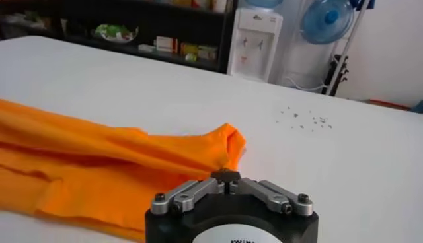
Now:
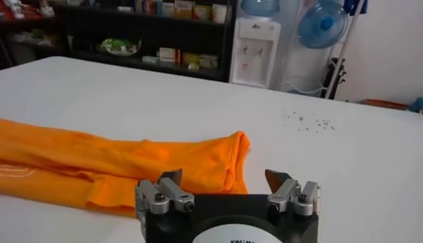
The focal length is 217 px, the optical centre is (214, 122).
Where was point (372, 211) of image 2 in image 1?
[372, 227]
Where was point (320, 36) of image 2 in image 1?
[323, 30]
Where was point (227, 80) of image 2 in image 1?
[225, 72]
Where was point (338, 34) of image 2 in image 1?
[343, 29]
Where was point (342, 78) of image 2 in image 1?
[344, 77]
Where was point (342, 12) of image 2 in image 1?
[348, 6]
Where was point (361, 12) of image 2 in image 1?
[368, 7]
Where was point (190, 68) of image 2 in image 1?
[187, 59]
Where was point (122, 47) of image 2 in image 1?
[118, 33]
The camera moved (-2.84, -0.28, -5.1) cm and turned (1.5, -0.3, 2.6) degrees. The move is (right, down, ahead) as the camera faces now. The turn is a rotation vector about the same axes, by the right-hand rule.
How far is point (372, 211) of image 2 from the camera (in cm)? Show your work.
In image 1: (372, 227)
Lens distortion: small
Without the rotation = (372, 227) rotated by (-1.5, 0.3, -2.6) degrees = (381, 227)
Shift in y = 227 - 211 = 16 px
Pixels from centre = 227 - 122 = 105 px
Depth = (focal length × move down - pixels from centre × move ahead) / shift = (217 × (-0.28) - 105 × (-5.1)) / 16 = (-60.76 - (-535.5)) / 16 = 474.74 / 16 = 29.7 cm
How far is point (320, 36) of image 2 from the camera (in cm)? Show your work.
In image 1: (323, 30)
Lens distortion: small
Without the rotation = (323, 30) rotated by (-1.5, 0.3, -2.6) degrees = (319, 32)
Shift in y = 32 - 36 = -4 px, too small to triangulate
Depth ≈ 131.3 cm
